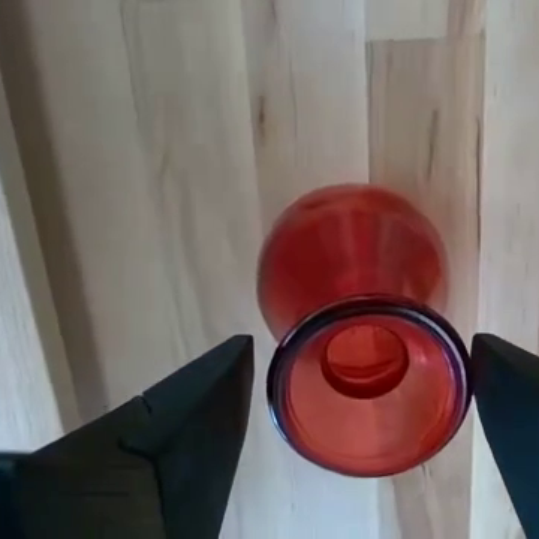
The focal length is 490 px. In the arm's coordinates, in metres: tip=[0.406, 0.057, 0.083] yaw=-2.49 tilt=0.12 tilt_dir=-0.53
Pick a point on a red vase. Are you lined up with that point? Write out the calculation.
Red vase: at (370, 396)
Where the gripper would land: (369, 350)
Offset right in the picture ~ 0.000 m
Offset up in the picture ~ -0.009 m
Picture right, in the arm's axes = (cos(yaw), sin(yaw)) = (cos(-2.49), sin(-2.49)) = (-0.795, -0.606)
Picture up, in the arm's axes = (-sin(yaw), cos(yaw)) = (0.606, -0.795)
Move = offset right * picture right + offset up * picture up = 0.000 * (-0.795, -0.606) + (-0.009) * (0.606, -0.795) = (-0.005, 0.007) m
Goal = tip + move = (0.406, 0.057) + (-0.005, 0.007) = (0.401, 0.064) m
Length of the move = sqrt((-0.005)**2 + 0.007**2) = 0.009 m
Lined up (within 0.02 m)? 0.009 < 0.02, so yes
